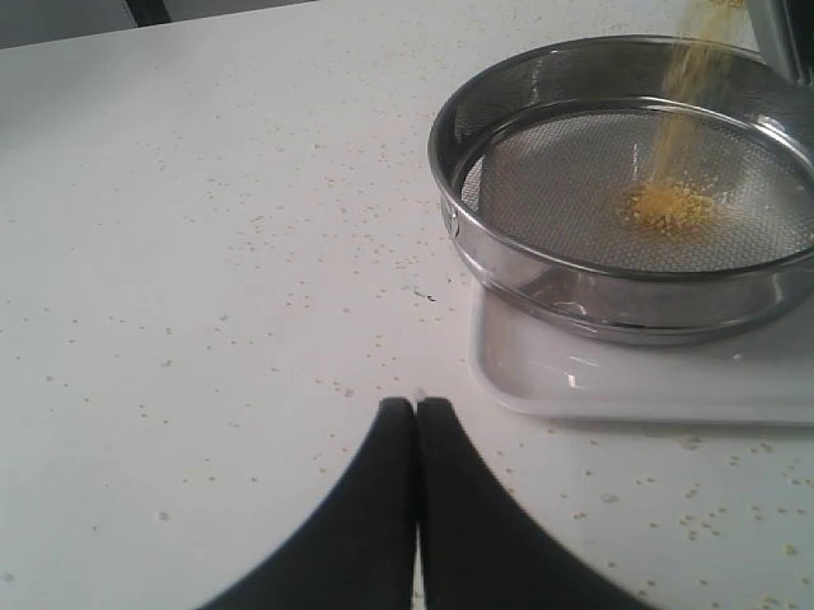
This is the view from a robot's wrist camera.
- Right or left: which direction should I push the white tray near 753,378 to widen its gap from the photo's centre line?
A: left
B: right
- B
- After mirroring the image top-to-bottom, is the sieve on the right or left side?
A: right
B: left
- A
